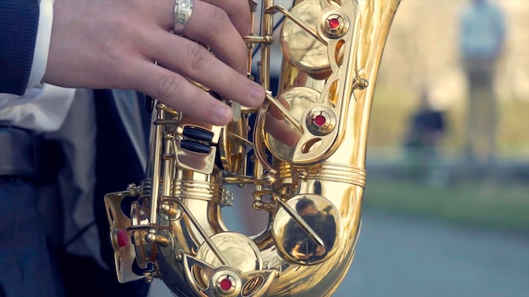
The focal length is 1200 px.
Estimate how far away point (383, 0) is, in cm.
83.2
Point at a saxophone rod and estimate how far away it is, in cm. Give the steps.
Location: (202, 232)
Edges: (177, 199), (226, 264)
Size in pixels = sqrt((226 - 177)**2 + (264 - 199)**2) = 81 px
Physical size ~ 5.3 cm
Depth = focal length * physical size / size in pixels = 1200 * 5.3 / 81 = 78.5 cm
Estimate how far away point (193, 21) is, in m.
0.742
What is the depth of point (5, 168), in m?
0.836
